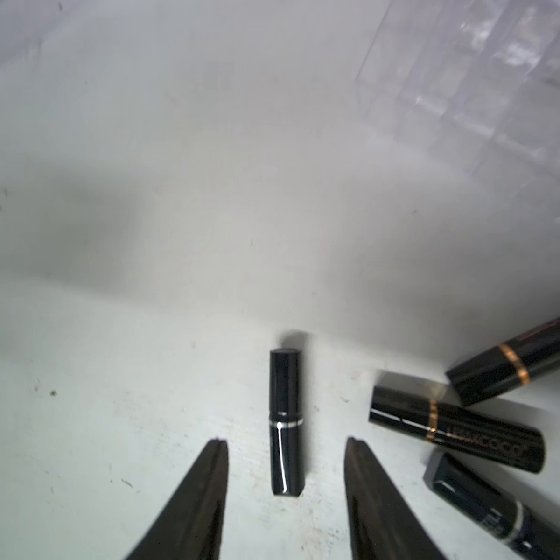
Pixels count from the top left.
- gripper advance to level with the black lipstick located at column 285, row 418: 6.5cm
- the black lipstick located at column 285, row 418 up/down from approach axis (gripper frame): down: 6.0cm
